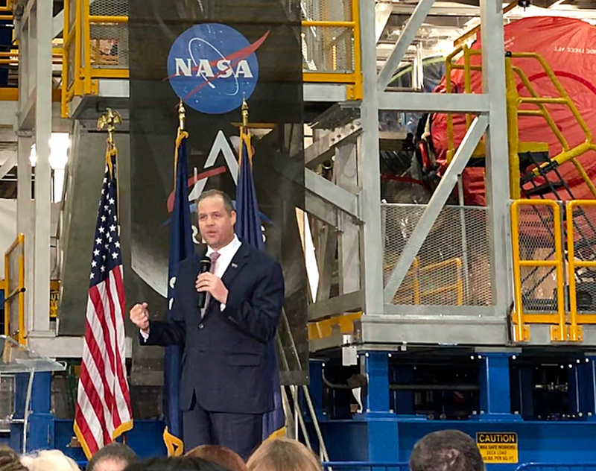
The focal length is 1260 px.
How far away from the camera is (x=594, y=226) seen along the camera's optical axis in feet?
45.8

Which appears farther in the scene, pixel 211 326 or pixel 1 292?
pixel 1 292

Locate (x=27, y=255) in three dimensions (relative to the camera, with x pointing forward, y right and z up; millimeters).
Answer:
(15789, -3401, -248)

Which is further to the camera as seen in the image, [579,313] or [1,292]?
[1,292]

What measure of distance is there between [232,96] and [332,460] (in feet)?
14.9

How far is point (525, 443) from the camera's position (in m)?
13.4

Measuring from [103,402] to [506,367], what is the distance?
4.23 meters

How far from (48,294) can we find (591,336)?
19.5 ft

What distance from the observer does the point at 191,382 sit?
1135 cm

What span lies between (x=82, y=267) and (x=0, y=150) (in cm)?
916

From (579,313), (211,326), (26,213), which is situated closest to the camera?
(211,326)

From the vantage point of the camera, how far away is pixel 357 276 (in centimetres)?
1379

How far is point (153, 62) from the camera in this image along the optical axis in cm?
1304

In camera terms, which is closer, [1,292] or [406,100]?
[406,100]

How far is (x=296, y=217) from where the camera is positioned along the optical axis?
13.1 meters

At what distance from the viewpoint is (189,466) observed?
295 centimetres

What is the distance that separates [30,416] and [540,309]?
5.60m

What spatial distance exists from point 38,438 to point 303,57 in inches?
201

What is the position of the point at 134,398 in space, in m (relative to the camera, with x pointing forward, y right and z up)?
(13.66, -1.78, -1.77)

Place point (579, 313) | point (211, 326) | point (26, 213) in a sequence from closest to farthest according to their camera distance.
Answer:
1. point (211, 326)
2. point (579, 313)
3. point (26, 213)

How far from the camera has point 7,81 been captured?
68.5ft

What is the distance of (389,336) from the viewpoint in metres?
13.0

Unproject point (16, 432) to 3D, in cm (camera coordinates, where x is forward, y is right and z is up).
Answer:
(1500, -336, -235)
